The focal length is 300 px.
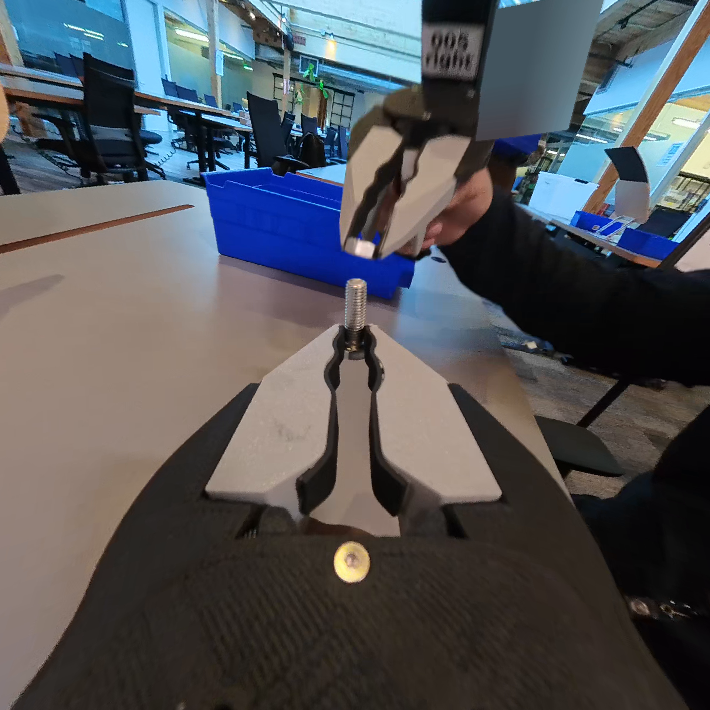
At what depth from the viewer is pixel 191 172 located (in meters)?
4.341

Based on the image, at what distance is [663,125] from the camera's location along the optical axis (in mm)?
4192

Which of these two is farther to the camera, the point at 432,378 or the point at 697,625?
the point at 697,625

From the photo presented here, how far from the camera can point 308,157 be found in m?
2.070

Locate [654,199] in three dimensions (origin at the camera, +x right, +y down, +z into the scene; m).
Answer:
(4.226, -2.192, 4.200)

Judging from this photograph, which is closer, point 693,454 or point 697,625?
point 697,625

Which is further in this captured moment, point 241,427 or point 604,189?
point 604,189

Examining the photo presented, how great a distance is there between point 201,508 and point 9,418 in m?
0.214

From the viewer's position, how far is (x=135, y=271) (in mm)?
350

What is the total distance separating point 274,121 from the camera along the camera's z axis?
2.174 meters

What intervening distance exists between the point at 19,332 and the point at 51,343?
28 mm

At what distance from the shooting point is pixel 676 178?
4.240 meters

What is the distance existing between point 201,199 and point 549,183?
143.79 inches

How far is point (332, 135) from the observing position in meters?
4.832

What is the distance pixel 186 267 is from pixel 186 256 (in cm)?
3.5

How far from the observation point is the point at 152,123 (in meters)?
4.897

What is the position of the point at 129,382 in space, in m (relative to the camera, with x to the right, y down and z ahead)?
(-0.167, 0.021, 0.220)

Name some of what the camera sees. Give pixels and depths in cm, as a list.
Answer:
- nut [360, 247]: 15.7 cm
- silver bolt [355, 304]: 13.2 cm
